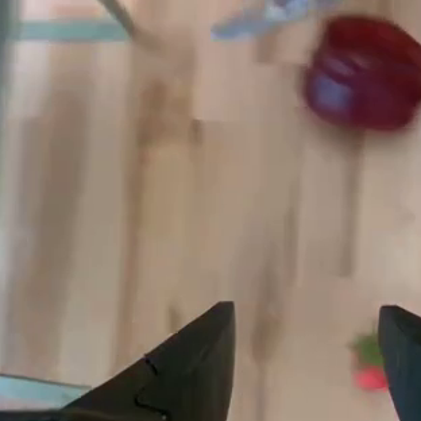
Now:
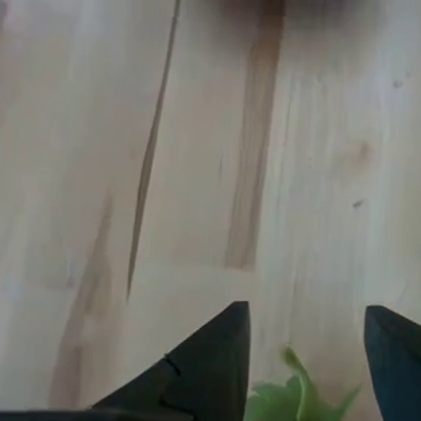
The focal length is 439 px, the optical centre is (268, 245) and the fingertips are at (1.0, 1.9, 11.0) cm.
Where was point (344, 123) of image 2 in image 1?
[398, 198]
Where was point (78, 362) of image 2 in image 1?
[267, 328]
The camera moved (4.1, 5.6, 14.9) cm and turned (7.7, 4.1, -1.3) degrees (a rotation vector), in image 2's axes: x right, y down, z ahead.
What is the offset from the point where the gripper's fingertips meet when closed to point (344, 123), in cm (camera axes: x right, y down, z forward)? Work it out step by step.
Match in image 1: (398, 198)
Lens distortion: small
Corrected for the turn = (398, 198) rotated by (-7.7, -4.1, 1.3) degrees = (364, 260)
Parallax in y = 260 − 123 = 137 px
Pixels from centre = 260 − 245 = 15 px
Depth = (focal length × move down − pixels from centre × move ahead) / parallax = (439 × 5.6 − 15 × 14.9) / 137 = (2458.4 − 223.5) / 137 = 2234.9 / 137 = 16.3 cm
Right of the camera = (x − centre x) × depth / focal length = (344 − 268) × 16.3 / 439 = 2.8 cm
Down from the camera = (y − centre y) × depth / focal length = (123 − 245) × 16.3 / 439 = -4.5 cm
Offset = (right, down, depth) − fingertips = (2.8, -4.5, 16.3) − (1.0, 1.9, 11.0) = (1.8, -6.4, 5.3) cm
Would the fingertips close on that exact spot? no
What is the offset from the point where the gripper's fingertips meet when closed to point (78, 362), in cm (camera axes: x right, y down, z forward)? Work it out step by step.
Match in image 1: (267, 328)
Lens distortion: small
Corrected for the turn = (267, 328) rotated by (-7.7, -4.1, 1.3) degrees = (232, 391)
Parallax in x = 232 − 78 = 154 px
Pixels from centre = 232 − 268 = -36 px
Depth = (focal length × move right − pixels from centre × move ahead) / parallax = (439 × 4.1 − (-36) × 14.9) / 154 = (1799.9 − (-536.4)) / 154 = 2336.3 / 154 = 15.2 cm
Right of the camera = (x − centre x) × depth / focal length = (78 − 268) × 15.2 / 439 = -6.6 cm
Down from the camera = (y − centre y) × depth / focal length = (362 − 245) × 15.2 / 439 = 4.1 cm
Offset = (right, down, depth) − fingertips = (-6.6, 4.1, 15.2) − (1.0, 1.9, 11.0) = (-7.6, 2.2, 4.2) cm
Would the fingertips close on that exact spot? no
